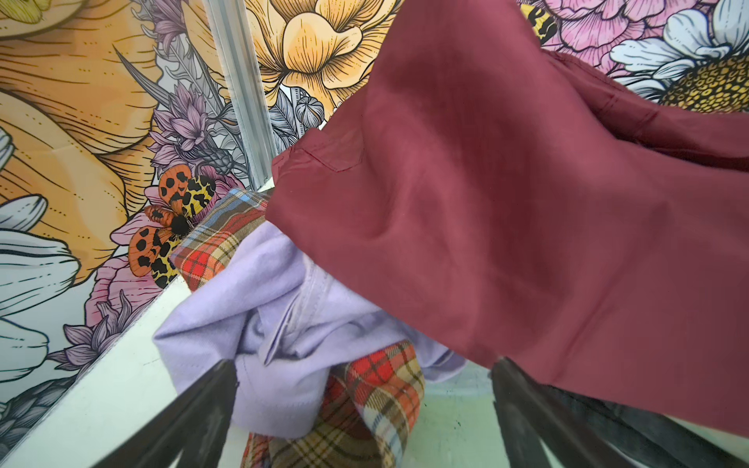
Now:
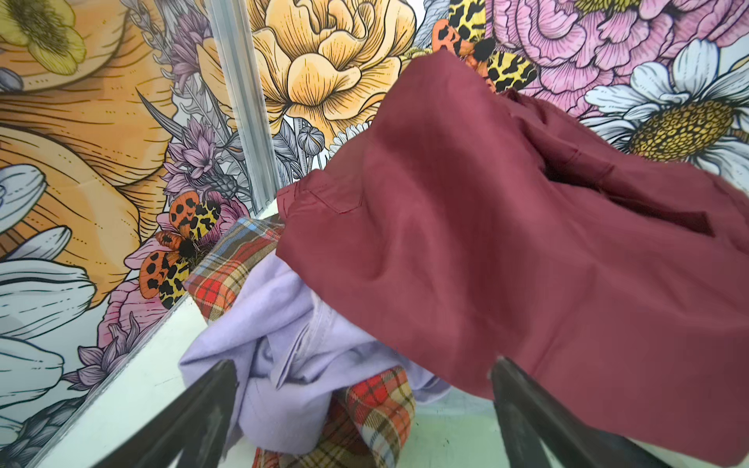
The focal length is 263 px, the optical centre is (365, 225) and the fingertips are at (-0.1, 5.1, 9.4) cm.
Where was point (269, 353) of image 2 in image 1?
[260, 329]
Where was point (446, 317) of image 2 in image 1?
[462, 281]
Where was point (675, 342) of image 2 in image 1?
out of view
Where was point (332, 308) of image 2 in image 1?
[327, 273]
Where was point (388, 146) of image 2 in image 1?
[393, 85]
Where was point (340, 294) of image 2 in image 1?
[336, 256]
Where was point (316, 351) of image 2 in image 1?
[309, 323]
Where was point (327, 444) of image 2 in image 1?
[324, 426]
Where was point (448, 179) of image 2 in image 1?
[467, 115]
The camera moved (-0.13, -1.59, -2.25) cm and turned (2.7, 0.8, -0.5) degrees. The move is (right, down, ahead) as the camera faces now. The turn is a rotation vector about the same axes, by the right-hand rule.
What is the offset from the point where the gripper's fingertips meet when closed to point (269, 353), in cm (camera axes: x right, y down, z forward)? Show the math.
Same point in image 1: (260, 329)
Lens distortion: small
Without the rotation = (260, 329) rotated by (-2.7, -0.8, 0.5) degrees = (253, 343)
Disparity in x = 253 - 269 = -16 px
Pixels from centre = 253 - 365 = -112 px
Depth = (focal length * move right - pixels from centre * move ahead) / disparity = (263 * (-0.13) - (-112) * (-2.25)) / (-16) = (-34.19 - 252) / (-16) = -286.19 / (-16) = 17.9 cm
Right of the camera: about -6.5 cm
Down from the camera: about 8.2 cm
From the fingertips = (right, down, depth) - fingertips = (-6.5, 8.2, 17.9) - (-0.1, 5.1, 9.4) = (-6.4, 3.1, 8.5) cm
Is that point where the fingertips would close? no
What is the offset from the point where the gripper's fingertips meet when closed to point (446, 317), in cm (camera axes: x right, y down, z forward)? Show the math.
Same point in image 1: (462, 281)
Lens distortion: small, but non-square pixels can throw off triangulation
Depth by eye: about 13.2 cm
Right of the camera: about 4.1 cm
Down from the camera: about 4.3 cm
From the fingertips = (right, down, depth) - fingertips = (4.1, 4.3, 13.2) - (-0.1, 5.1, 9.4) = (4.2, -0.8, 3.8) cm
Is that point where the fingertips would close? no
